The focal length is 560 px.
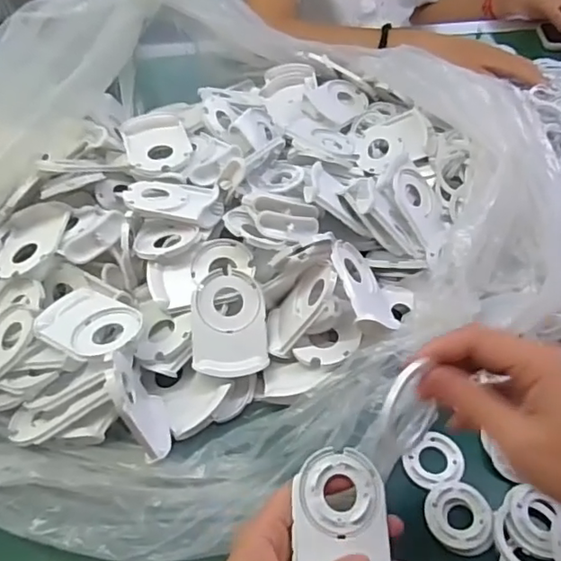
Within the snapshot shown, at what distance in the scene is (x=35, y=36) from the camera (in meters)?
0.53

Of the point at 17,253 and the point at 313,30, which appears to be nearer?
the point at 17,253

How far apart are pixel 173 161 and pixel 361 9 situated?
2.037 feet

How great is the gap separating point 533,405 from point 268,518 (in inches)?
6.21

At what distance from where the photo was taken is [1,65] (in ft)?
1.66

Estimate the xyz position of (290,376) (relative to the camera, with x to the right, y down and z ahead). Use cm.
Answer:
(0.9, 7.5, 44.3)

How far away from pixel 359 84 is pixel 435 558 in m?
0.51

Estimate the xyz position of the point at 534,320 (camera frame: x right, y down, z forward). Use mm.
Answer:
(198, 31, 428)

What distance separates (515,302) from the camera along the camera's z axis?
444 millimetres

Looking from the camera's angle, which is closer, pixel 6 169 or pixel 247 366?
pixel 247 366

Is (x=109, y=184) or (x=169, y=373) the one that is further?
(x=109, y=184)

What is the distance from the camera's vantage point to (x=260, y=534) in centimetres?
31.1

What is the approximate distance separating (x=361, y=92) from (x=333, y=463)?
468 mm

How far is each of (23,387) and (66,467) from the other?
79mm

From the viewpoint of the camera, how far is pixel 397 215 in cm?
52.1

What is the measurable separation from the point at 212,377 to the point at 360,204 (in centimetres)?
19.7

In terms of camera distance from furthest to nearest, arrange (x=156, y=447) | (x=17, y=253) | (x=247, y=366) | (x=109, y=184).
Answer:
(x=109, y=184) > (x=17, y=253) > (x=247, y=366) > (x=156, y=447)

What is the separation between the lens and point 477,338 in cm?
29.1

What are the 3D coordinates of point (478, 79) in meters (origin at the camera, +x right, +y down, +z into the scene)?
(0.194, -0.196, 0.536)

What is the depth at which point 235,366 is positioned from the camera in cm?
44.0

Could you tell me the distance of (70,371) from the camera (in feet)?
1.44

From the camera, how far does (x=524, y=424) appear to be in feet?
0.90

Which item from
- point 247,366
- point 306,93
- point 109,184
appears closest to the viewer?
point 247,366
